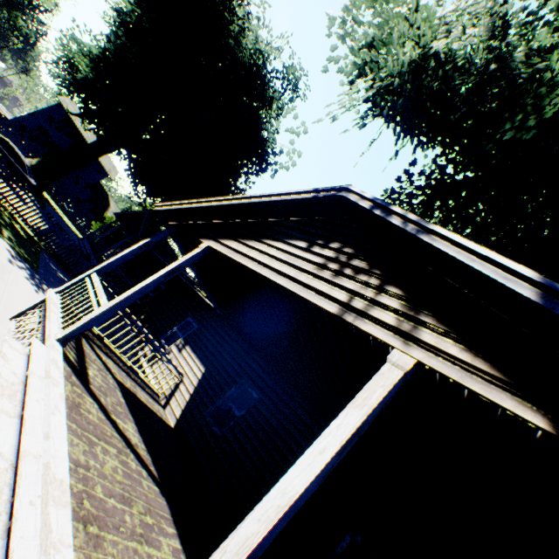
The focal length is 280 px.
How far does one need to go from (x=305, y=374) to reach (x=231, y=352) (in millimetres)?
4746

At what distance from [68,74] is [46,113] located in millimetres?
15370

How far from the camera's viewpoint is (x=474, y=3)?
19.9 ft

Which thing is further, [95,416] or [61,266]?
[61,266]

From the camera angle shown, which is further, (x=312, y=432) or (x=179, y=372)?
(x=179, y=372)

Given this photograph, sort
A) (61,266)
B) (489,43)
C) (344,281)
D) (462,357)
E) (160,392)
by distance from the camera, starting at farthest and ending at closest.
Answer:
(61,266), (160,392), (489,43), (344,281), (462,357)

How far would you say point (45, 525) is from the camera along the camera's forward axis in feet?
8.28

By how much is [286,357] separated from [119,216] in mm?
27679

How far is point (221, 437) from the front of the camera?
8.09 metres

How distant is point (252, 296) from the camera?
6074mm

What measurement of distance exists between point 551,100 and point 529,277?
5.13m

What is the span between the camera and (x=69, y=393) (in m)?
4.54

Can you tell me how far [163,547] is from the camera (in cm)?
400

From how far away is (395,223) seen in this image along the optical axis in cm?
386

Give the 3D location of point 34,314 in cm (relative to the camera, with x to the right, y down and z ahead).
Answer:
(-583, 84, 665)

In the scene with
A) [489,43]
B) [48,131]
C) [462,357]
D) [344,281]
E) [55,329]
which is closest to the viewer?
[462,357]

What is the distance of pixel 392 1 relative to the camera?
5.51m

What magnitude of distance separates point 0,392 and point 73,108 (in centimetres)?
5211

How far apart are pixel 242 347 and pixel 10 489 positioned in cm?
796

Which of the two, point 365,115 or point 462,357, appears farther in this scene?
point 365,115

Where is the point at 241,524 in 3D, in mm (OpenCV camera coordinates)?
(-297, 1914, 2184)

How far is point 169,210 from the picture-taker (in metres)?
8.05

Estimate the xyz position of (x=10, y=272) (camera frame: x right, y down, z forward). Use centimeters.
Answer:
(-823, -20, 854)
